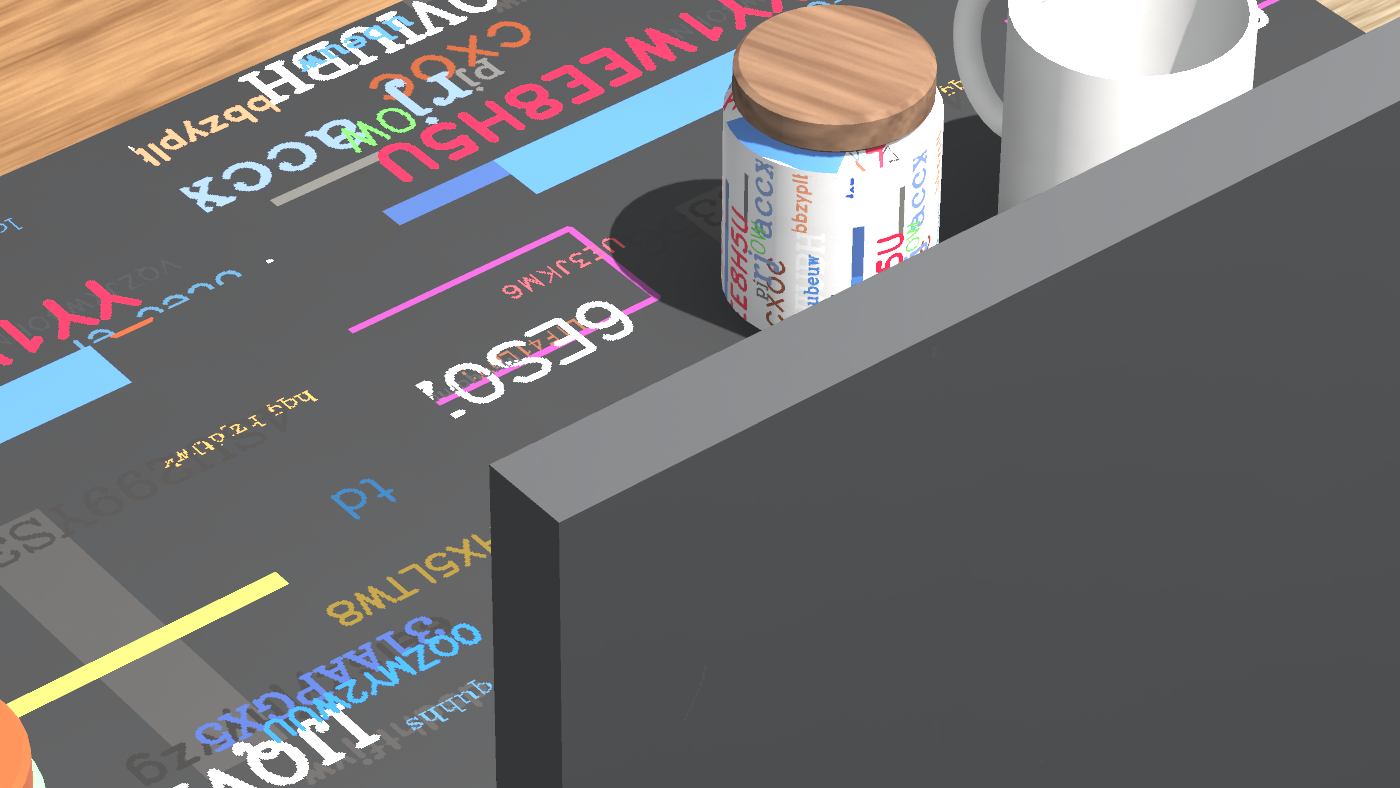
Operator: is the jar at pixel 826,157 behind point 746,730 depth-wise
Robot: yep
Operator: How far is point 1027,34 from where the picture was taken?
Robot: 1.9m
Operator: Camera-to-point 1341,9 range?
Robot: 3.7m
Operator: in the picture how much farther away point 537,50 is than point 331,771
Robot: 0.3m
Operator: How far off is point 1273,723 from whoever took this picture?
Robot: 1.1m
